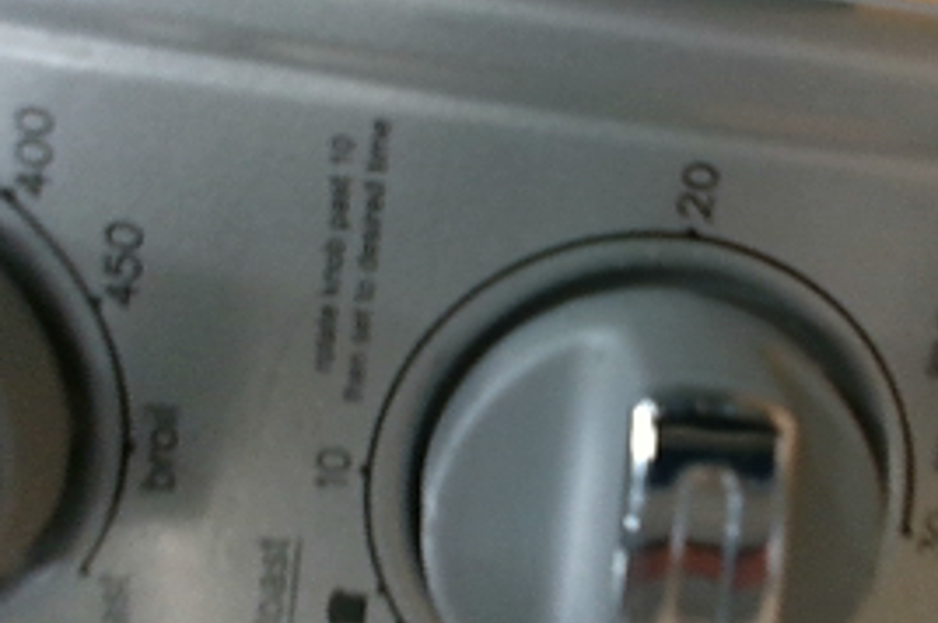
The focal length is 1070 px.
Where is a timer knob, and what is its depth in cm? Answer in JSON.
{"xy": [652, 477], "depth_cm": 6.4}
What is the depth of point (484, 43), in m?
0.075
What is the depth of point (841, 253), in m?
0.080
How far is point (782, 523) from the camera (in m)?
0.065
